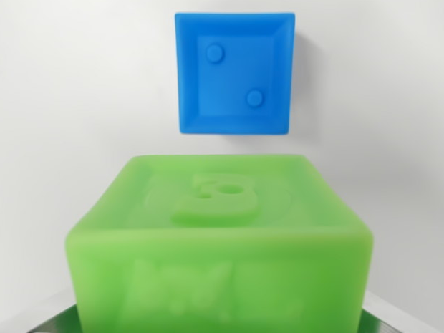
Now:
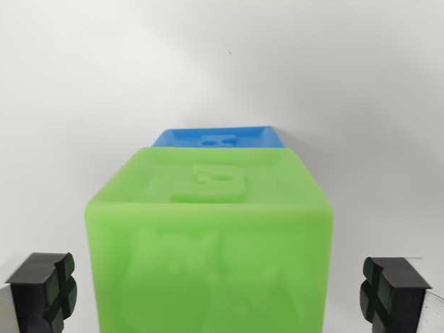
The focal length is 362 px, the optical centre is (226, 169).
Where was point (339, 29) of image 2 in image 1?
out of view
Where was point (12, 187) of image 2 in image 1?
[52, 74]
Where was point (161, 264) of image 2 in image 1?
moved
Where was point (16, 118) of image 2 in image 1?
[59, 9]
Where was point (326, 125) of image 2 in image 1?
[326, 25]
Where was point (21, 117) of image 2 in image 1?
[64, 8]
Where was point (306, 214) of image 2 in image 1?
moved
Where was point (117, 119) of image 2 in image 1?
[146, 12]
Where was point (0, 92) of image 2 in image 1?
out of view
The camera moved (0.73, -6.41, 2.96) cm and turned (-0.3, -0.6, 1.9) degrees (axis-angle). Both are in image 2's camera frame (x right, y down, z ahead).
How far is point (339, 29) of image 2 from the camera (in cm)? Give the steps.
Match in image 1: out of view, so can't triangulate
Estimated depth ≈ 16.6 cm
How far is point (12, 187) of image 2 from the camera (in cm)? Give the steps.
Match in image 1: (52, 74)
Lens distortion: small
Corrected for the turn = (52, 74) rotated by (0.3, 0.6, -1.9) degrees = (53, 78)
Parallax in y = 78 − 187 = -109 px
Pixels from centre = 78 − 169 = -91 px
Depth = (focal length × move down − pixels from centre × move ahead) / parallax = (362 × (-6.41) − (-91) × 2.96) / (-109) = (-2320.42 − (-269.36)) / (-109) = -2051.06 / (-109) = 18.8 cm
